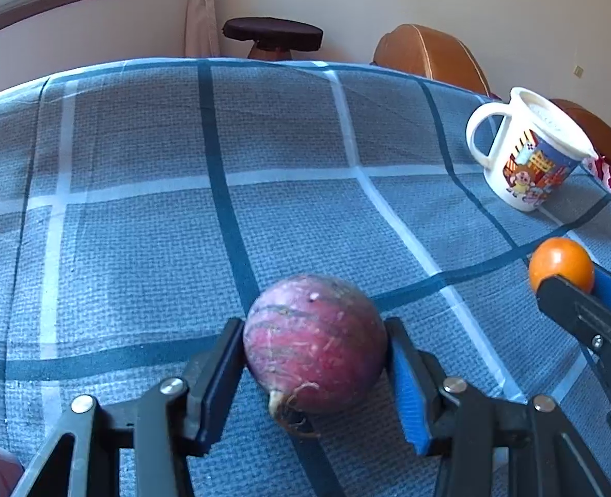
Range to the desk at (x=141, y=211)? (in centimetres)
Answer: It's about 16.7 cm away.
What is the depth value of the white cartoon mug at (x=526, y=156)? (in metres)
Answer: It's 0.223 m away.
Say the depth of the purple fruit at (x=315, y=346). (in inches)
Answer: Estimated at 3.5 in.
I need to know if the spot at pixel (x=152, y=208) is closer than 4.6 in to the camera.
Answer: no
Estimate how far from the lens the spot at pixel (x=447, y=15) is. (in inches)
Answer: Roughly 62.6 in.
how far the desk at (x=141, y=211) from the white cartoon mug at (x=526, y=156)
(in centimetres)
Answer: Best guess: 30.5 cm.
